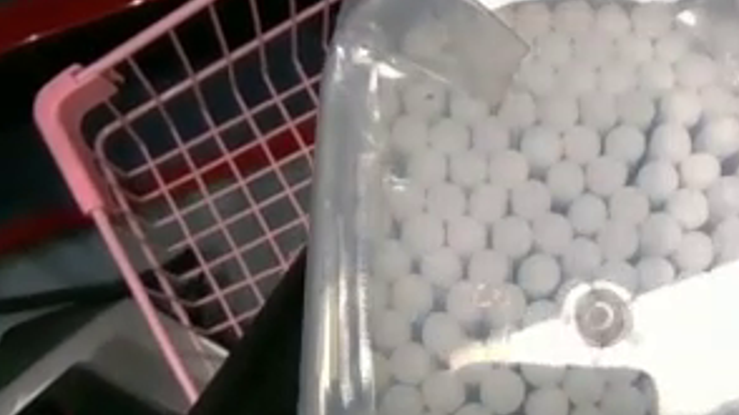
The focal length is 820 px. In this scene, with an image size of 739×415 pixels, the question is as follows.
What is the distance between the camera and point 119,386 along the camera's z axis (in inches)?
39.94

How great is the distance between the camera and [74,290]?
1273mm

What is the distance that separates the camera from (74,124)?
1.820 feet

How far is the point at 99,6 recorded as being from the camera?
0.834 meters
